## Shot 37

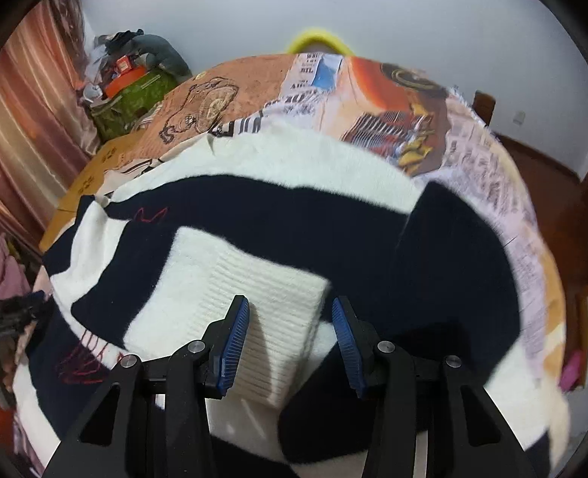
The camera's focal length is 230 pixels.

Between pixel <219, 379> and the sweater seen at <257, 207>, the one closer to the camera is pixel <219, 379>.
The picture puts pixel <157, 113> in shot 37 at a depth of 0.53 metres.
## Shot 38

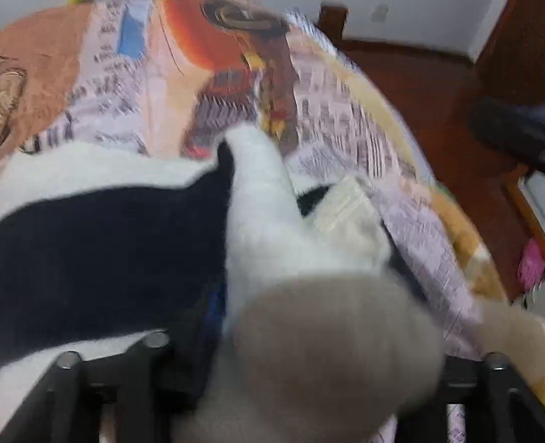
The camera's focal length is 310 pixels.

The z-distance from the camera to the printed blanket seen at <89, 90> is 0.29 metres.
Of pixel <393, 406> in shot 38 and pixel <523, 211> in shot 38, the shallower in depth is pixel <393, 406> in shot 38.
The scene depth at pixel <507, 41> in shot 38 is 1.25 metres.
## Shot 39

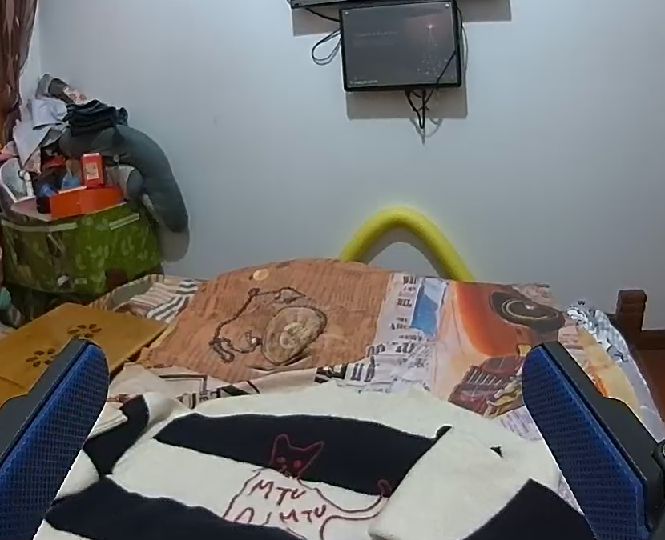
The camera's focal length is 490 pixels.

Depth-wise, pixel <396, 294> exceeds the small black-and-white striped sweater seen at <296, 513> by 0.55 metres.
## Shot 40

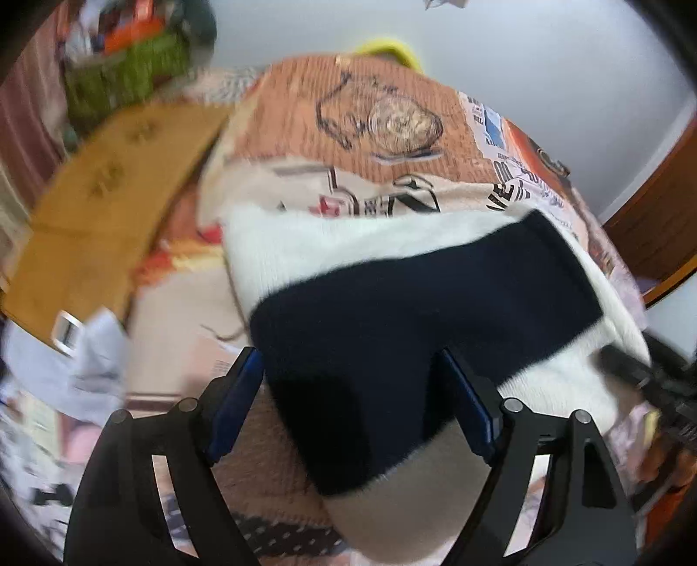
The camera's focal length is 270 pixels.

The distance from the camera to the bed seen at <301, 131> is 0.34 metres.
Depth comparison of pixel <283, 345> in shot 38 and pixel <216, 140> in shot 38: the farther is pixel <216, 140> in shot 38.
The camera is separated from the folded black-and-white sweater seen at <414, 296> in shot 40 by 0.13 metres.
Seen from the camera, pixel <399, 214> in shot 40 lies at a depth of 0.29 metres.
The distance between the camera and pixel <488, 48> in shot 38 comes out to 1.42 metres.
